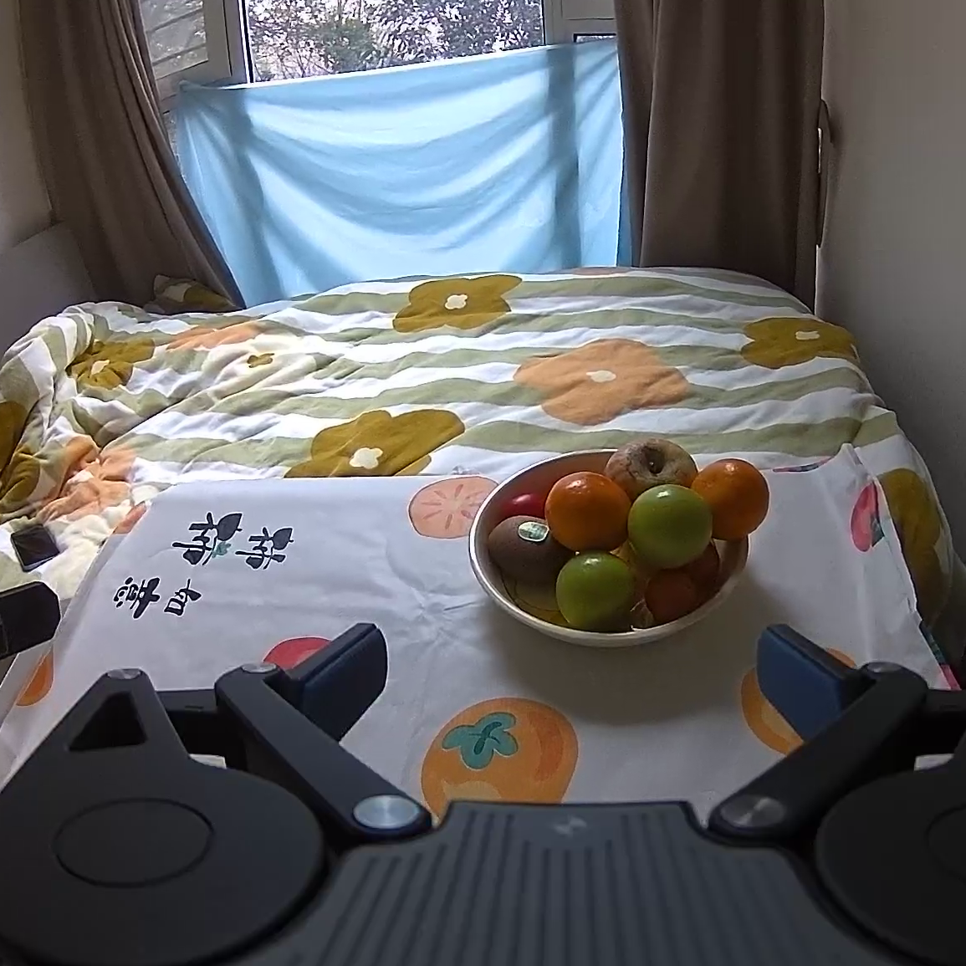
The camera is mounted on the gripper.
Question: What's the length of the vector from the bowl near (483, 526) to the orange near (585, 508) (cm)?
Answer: ~9.0 cm

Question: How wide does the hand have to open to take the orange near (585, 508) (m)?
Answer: ~0.056 m

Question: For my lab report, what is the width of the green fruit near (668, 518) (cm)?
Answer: ~5.4 cm

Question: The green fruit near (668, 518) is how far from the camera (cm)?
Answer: ~39.1 cm

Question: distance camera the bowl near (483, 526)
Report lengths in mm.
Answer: ~459 mm

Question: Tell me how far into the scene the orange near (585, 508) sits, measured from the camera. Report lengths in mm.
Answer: ~410 mm

